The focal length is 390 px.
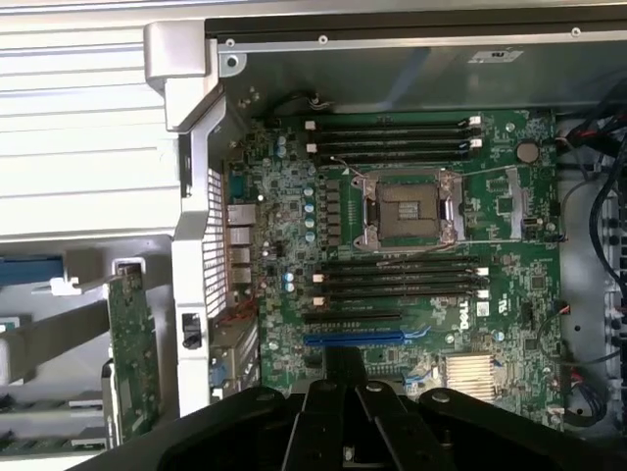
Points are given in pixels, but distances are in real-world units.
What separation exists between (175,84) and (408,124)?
21.8 centimetres

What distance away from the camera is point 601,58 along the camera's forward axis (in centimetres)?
24.3

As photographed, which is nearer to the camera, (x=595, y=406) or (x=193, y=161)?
(x=193, y=161)

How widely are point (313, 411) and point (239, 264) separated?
0.26 meters

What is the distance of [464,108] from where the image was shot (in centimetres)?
35.1

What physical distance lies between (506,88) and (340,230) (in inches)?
6.98

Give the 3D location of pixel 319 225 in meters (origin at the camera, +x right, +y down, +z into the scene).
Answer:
(0.007, -0.014, 0.357)

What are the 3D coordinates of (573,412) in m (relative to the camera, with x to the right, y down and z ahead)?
(0.247, 0.163, 0.361)

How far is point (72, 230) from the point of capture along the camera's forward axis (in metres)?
0.38

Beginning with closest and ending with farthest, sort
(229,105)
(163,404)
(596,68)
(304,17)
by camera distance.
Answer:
(304,17)
(229,105)
(596,68)
(163,404)

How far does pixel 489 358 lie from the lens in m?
0.35

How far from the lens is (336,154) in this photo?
35.4 centimetres

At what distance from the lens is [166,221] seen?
0.38m

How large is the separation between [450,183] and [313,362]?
20.5 cm

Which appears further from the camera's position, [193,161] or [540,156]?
[540,156]

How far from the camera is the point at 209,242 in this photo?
26.8 centimetres

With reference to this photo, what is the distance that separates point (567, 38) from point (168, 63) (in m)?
0.22

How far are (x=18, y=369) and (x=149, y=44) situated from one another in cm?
21.6

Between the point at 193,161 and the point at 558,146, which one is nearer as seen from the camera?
the point at 193,161

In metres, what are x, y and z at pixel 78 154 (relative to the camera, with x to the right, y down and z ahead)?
(-0.233, -0.085, 0.381)

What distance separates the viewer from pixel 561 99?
33.0cm

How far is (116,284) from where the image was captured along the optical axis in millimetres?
304

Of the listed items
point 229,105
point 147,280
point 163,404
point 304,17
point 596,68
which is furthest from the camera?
point 163,404
